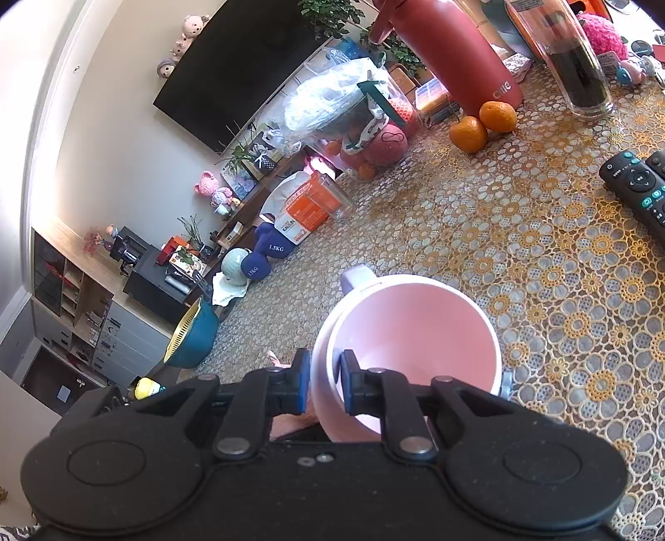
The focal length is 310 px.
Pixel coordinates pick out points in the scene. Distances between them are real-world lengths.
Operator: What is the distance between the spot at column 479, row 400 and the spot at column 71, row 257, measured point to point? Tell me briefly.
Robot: 3.76 meters or so.
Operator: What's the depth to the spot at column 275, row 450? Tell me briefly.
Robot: 0.05 meters, roughly.
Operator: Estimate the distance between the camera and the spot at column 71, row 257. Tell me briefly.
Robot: About 2.51 meters.
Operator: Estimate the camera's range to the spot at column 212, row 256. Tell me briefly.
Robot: 2.52 meters or so.
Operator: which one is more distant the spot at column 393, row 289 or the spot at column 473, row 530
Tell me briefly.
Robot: That would be the spot at column 393, row 289.
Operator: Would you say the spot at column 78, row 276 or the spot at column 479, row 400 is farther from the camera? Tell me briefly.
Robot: It's the spot at column 78, row 276.
